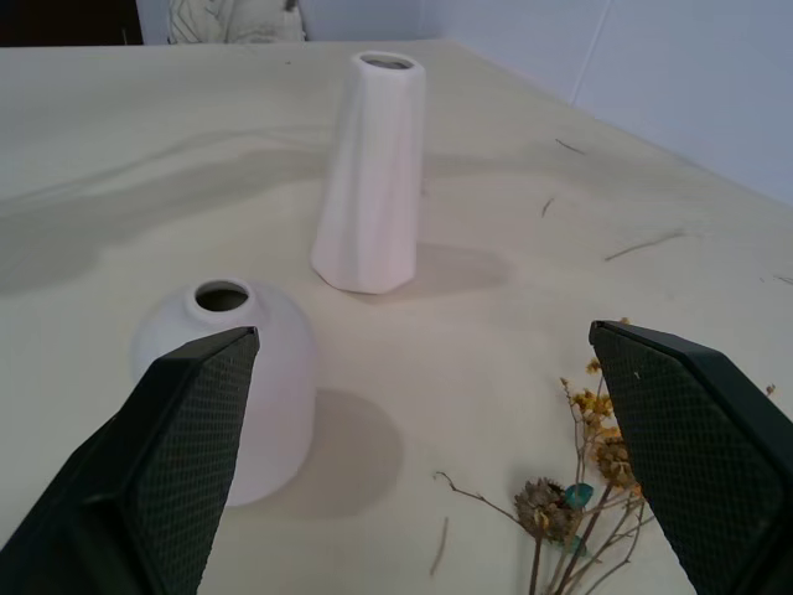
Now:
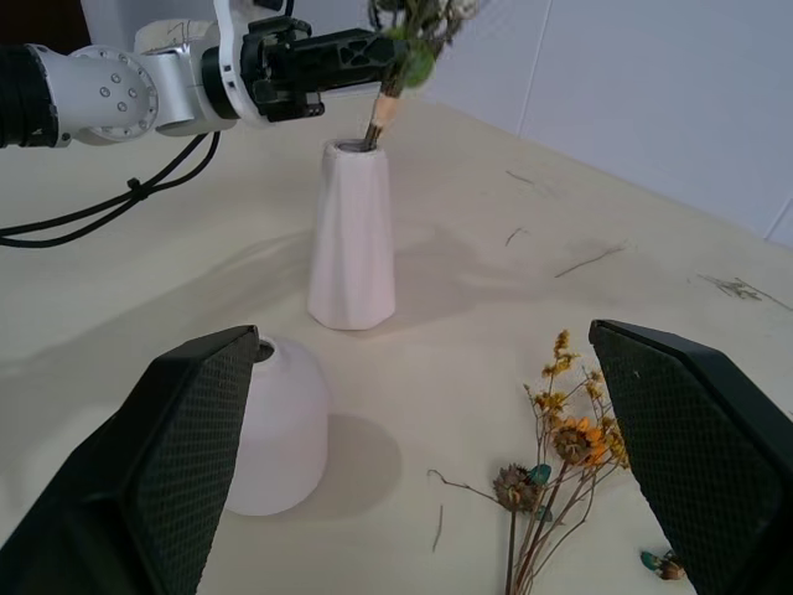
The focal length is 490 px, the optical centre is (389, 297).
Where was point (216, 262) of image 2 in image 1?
[215, 199]
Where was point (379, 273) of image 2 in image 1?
[401, 226]
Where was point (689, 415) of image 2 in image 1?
on the gripper
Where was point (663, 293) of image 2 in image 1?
[731, 291]
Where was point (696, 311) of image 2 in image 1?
[771, 316]
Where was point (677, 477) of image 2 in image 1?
on the gripper
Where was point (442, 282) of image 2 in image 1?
[474, 249]
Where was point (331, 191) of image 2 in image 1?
[352, 116]
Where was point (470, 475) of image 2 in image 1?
[486, 484]
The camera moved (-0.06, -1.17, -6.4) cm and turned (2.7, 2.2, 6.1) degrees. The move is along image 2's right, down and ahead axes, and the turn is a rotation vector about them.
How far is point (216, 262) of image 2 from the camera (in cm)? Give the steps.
Match in image 1: (215, 199)
Lens distortion: small
Corrected for the turn = (215, 199) rotated by (-2.7, -2.2, -6.1) degrees = (187, 242)
Shift in x = 187 - 216 = -29 px
Pixels from centre = 187 - 389 = -202 px
Depth = (focal length × move right - pixels from centre × move ahead) / shift = (490 × (-0.06) - (-202) × (-6.4)) / (-29) = (-29.4 - 1292.8) / (-29) = -1322.2 / (-29) = 45.6 cm
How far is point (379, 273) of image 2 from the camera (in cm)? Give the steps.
Match in image 1: (401, 226)
Lens distortion: small
Corrected for the turn = (401, 226) rotated by (-2.7, -2.2, -6.1) degrees = (376, 250)
Shift in y = 250 - 273 = -23 px
Pixels from centre = 250 - 297 = -47 px
Depth = (focal length × move down - pixels from centre × move ahead) / shift = (490 × (-1.17) - (-47) × (-6.4)) / (-23) = (-573.3 - 300.8) / (-23) = -874.1 / (-23) = 38.0 cm
